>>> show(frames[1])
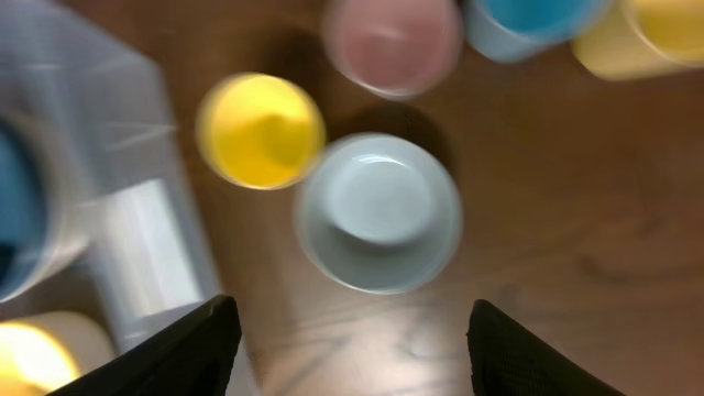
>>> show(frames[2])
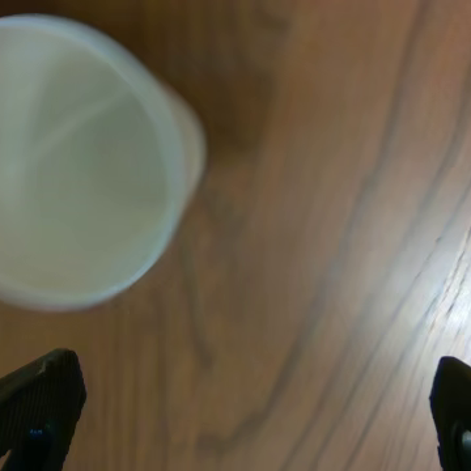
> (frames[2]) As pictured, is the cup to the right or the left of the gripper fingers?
left
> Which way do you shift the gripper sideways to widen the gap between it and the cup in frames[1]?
left
